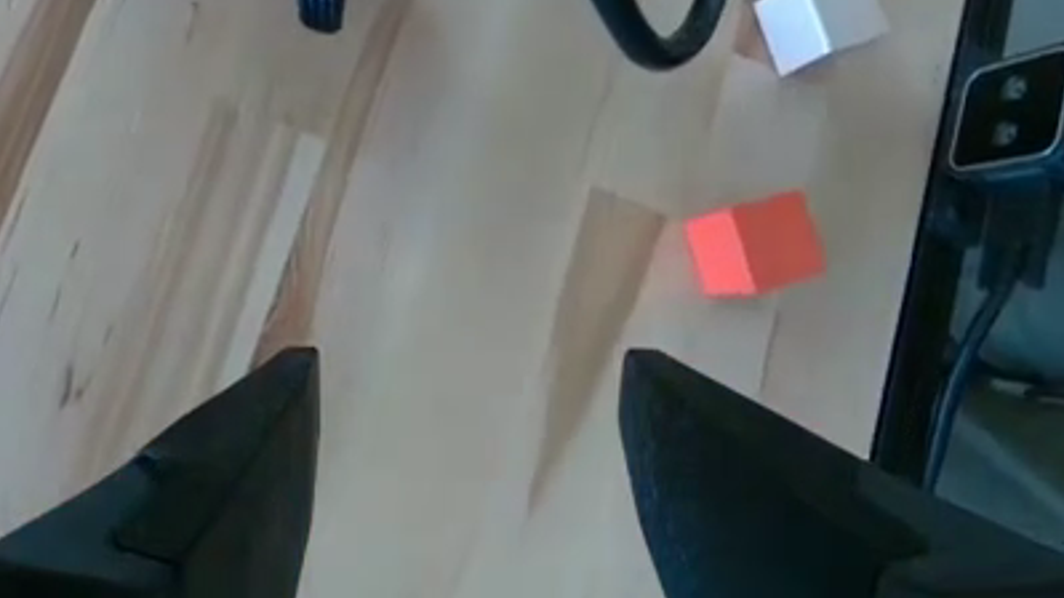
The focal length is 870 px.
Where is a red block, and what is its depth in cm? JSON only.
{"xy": [753, 238], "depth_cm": 28.7}
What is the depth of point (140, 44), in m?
0.287
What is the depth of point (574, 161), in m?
0.312
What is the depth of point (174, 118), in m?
0.287
